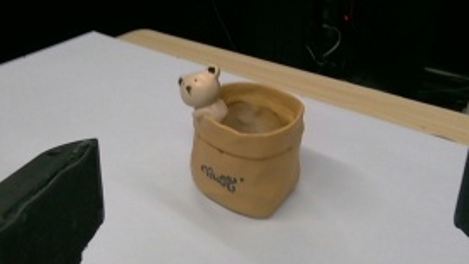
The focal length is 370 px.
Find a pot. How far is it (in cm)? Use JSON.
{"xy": [246, 163], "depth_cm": 24.4}
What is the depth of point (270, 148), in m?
0.238
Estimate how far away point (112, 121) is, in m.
0.394
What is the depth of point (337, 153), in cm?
33.3
